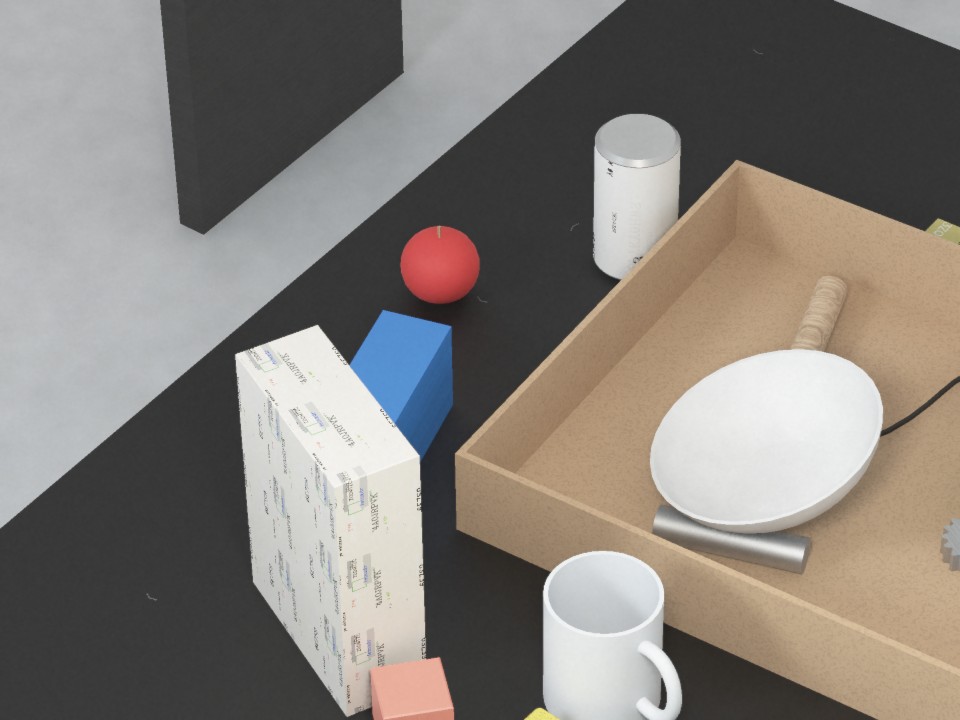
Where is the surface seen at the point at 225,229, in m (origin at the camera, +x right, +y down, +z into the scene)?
(-0.313, -0.160, 4.167)

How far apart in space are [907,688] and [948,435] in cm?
30.1

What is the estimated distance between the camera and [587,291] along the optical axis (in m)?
2.656

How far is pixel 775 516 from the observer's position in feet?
7.693

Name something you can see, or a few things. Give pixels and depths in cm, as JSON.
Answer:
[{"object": "can", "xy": [633, 189], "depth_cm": 259.7}, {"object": "box", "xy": [331, 513], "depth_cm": 220.1}]

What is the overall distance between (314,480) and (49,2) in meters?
2.431

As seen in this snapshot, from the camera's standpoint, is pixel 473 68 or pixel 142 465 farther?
pixel 473 68

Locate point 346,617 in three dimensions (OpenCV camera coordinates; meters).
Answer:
(-0.089, 0.172, 2.259)

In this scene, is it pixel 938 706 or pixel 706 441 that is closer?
pixel 938 706

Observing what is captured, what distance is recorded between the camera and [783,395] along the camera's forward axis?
8.105 ft

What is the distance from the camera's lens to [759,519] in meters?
2.348

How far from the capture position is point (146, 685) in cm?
234.6

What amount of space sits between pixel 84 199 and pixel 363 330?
164.9 centimetres

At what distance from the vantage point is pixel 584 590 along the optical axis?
231.9 centimetres

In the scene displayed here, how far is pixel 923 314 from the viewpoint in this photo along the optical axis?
8.618 ft

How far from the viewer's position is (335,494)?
2.182m

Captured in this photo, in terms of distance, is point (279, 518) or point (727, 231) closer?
point (279, 518)

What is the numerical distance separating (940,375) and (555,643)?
46.3 cm
